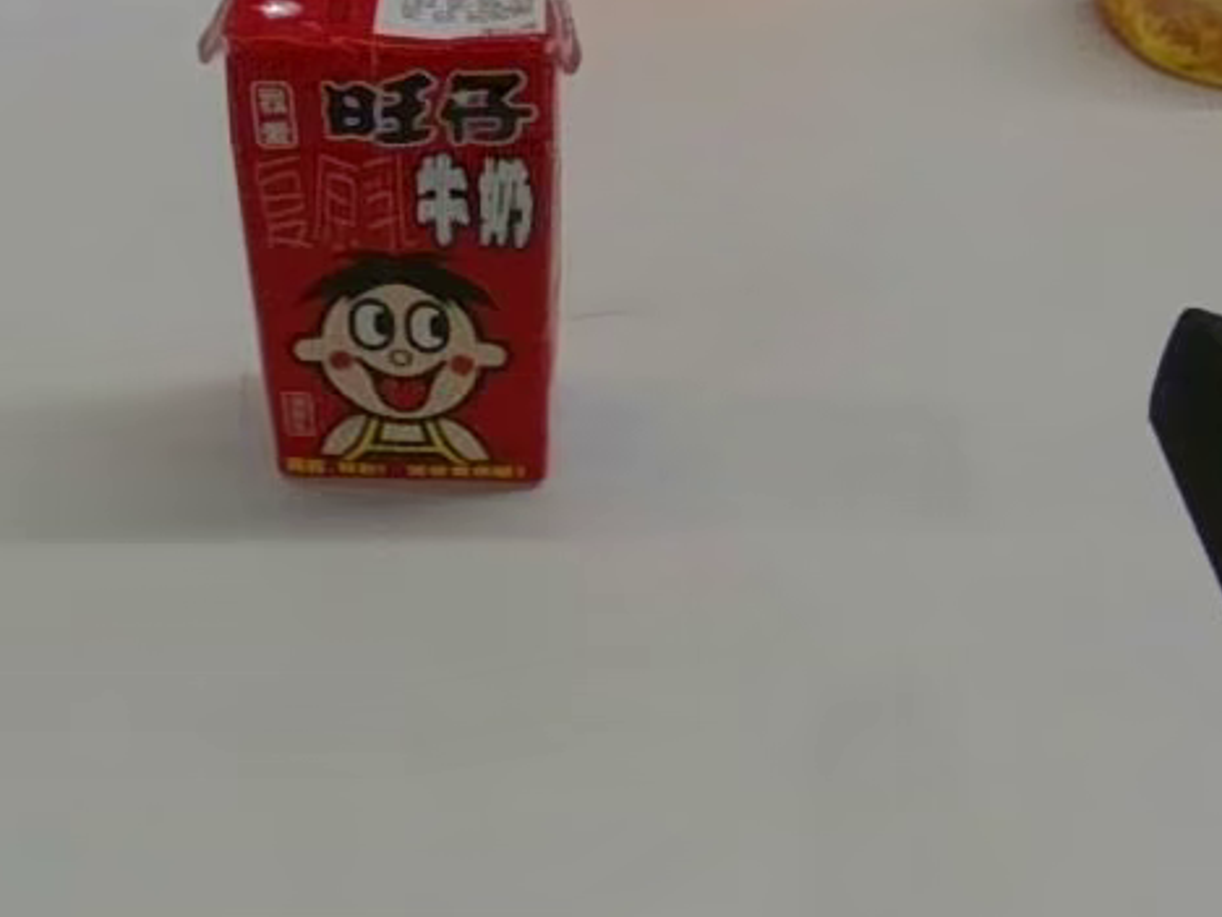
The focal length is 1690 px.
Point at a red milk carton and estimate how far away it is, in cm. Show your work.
Pixel: (398, 215)
Opposite edges: (244, 218), (554, 218)
Size in pixels = 554 - 244 = 310 px
Actual size ~ 4.8 cm
Depth = focal length * actual size / size in pixels = 1690 * 4.8 / 310 = 26.2 cm
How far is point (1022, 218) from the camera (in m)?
0.35
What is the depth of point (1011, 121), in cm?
38.4
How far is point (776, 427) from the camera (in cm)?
30.5
